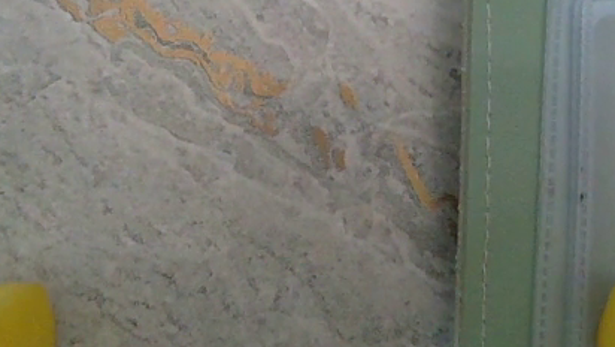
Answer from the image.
the card holder at (503, 186) left/right from fingers ... 29mm right
Cam-frame gripper up/down to face the card holder at (503, 186) ... up
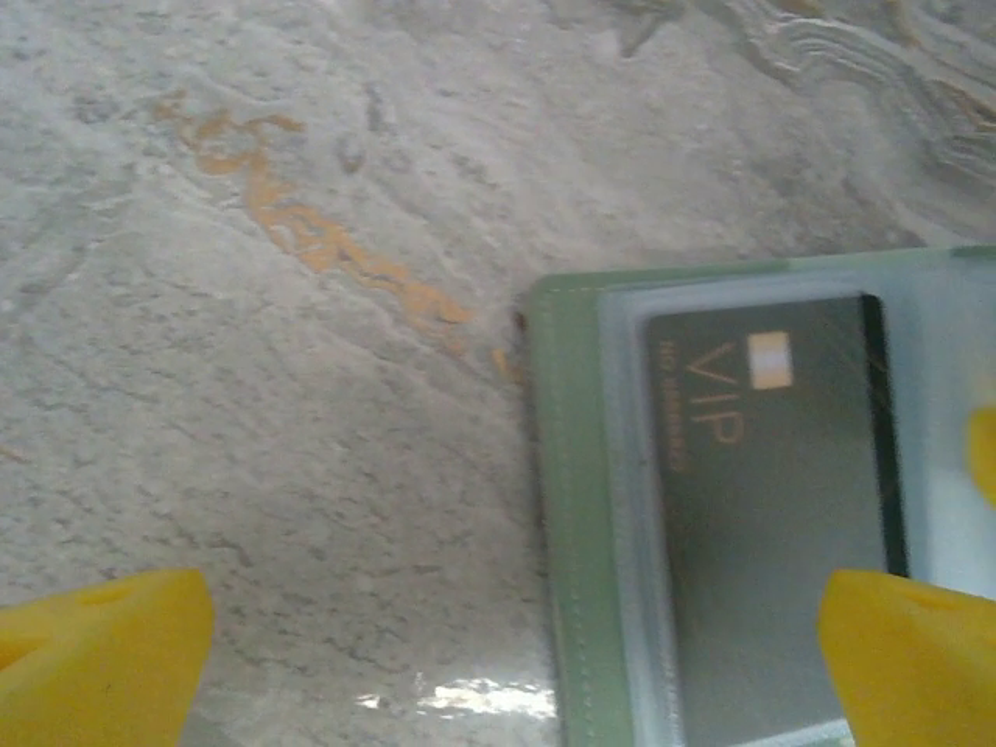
the dark credit card at (771, 498) left/right from fingers ... 51mm right
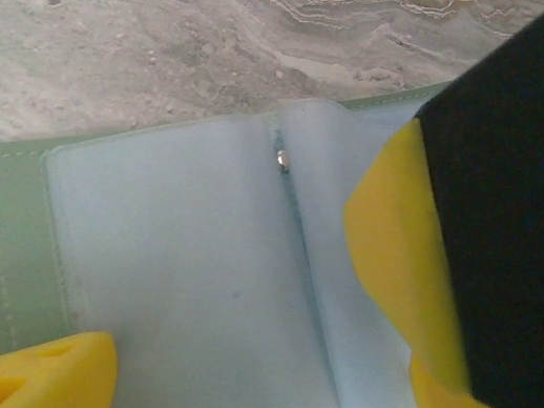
the black slab at (516, 242) left/right from fingers ... 27mm right
